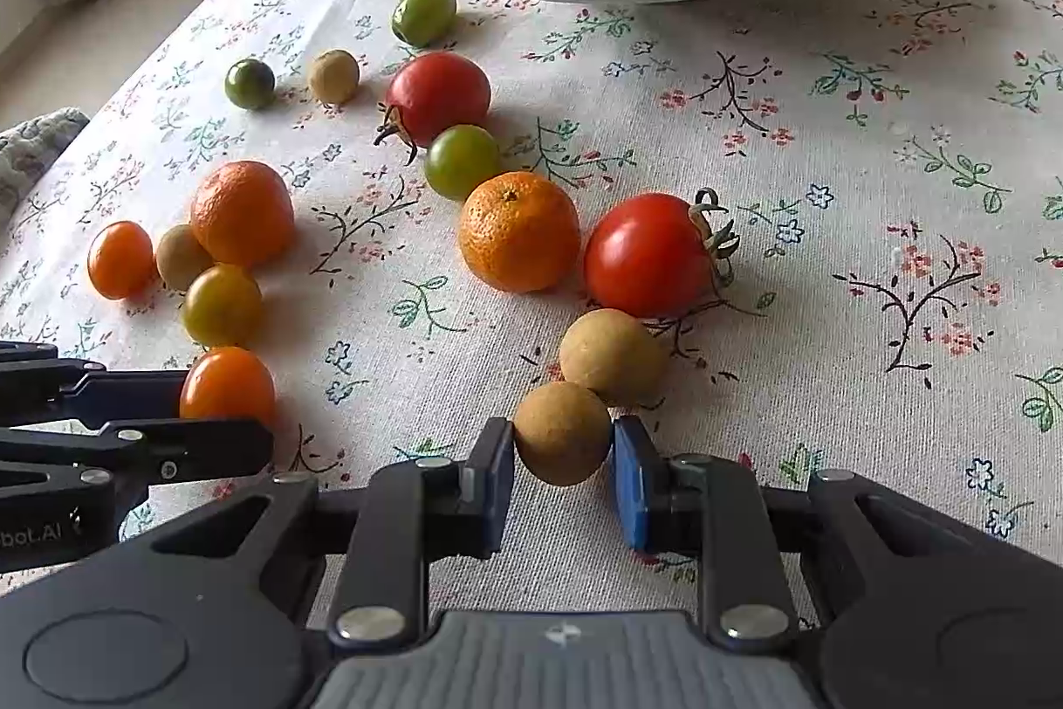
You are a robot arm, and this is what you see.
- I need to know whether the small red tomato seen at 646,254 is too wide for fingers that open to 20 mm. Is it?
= yes
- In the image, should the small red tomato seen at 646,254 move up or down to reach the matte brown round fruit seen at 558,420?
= down
